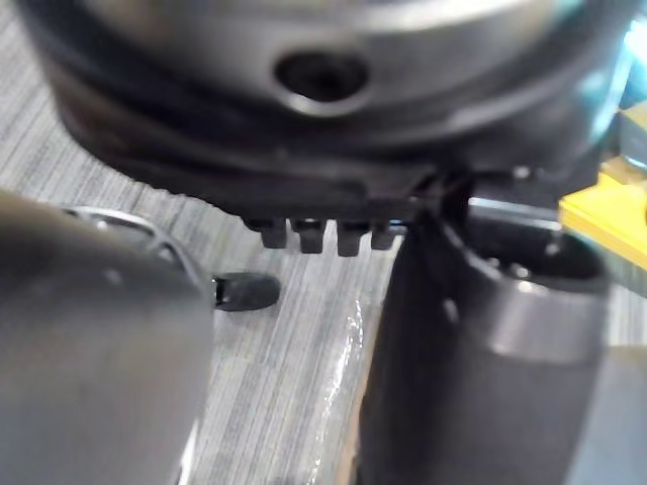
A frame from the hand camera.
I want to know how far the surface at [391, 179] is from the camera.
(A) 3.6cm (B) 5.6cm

(B)

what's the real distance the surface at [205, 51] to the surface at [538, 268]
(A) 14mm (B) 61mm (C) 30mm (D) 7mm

(B)

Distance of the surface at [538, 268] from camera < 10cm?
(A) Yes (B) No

(A)

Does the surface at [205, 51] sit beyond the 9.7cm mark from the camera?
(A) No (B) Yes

(A)

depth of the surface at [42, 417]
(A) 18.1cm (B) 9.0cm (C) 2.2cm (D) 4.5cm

(B)

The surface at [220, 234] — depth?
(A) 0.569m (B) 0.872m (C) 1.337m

(A)

